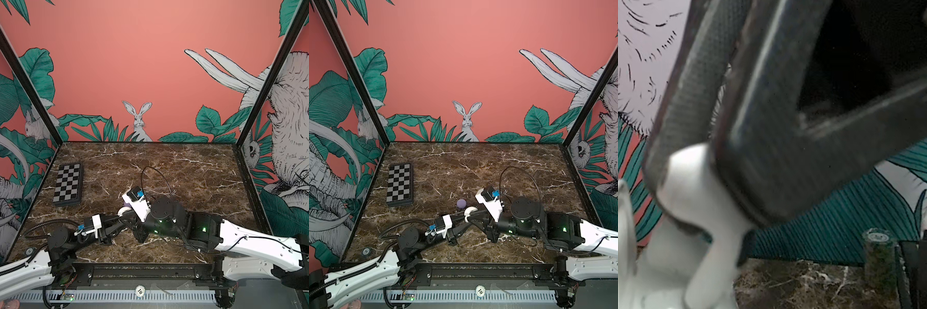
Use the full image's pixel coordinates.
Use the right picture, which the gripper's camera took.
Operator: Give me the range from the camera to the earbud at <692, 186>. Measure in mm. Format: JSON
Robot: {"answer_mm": 63}
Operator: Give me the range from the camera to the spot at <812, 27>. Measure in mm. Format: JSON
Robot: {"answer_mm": 71}
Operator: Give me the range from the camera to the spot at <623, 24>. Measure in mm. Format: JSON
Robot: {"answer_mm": 776}
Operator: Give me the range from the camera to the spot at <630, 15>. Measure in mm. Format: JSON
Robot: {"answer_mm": 769}
